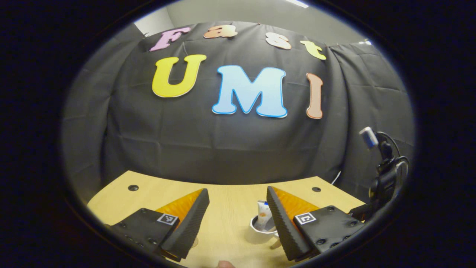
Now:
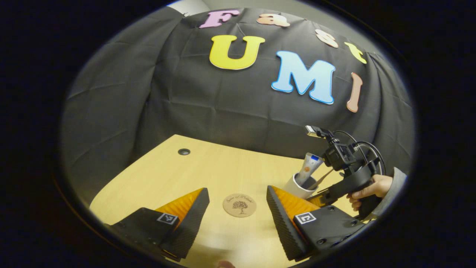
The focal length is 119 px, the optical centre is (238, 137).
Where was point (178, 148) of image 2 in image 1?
[128, 184]
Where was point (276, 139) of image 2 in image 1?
[226, 167]
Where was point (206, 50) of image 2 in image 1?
[150, 77]
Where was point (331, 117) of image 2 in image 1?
[288, 132]
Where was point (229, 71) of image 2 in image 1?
[170, 99]
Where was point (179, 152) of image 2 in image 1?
[129, 188]
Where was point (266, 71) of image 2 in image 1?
[207, 93]
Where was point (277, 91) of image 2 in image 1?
[219, 114]
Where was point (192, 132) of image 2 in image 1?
[143, 168]
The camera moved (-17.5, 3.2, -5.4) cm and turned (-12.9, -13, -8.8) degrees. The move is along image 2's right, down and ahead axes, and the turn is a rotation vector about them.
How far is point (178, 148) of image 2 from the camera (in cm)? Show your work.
Match in image 1: (128, 184)
Lens distortion: too large to triangulate
Estimated depth ≈ 56.4 cm
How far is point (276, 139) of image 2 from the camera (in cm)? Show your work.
Match in image 1: (226, 167)
Lens distortion: too large to triangulate
Estimated depth ≈ 74.9 cm
